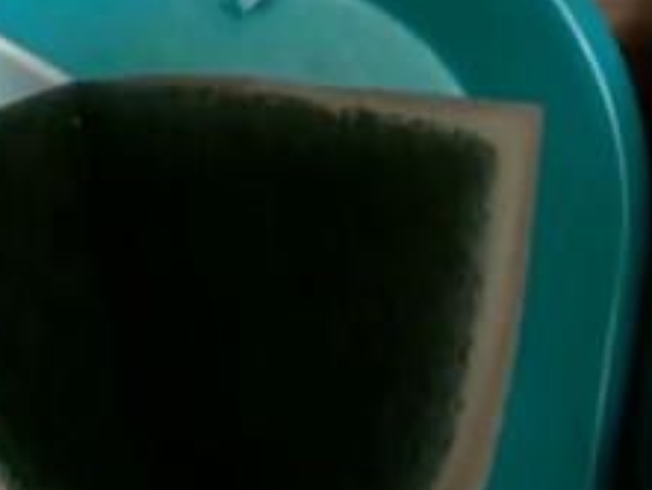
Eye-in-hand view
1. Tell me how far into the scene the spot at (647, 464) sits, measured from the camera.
11.7 cm
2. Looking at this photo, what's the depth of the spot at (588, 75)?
12.7 cm
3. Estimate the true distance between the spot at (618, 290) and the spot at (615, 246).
0.6 cm
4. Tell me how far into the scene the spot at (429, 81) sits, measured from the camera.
13.7 cm
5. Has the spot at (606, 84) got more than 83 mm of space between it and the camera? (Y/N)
Y
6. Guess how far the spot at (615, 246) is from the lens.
12.5 cm
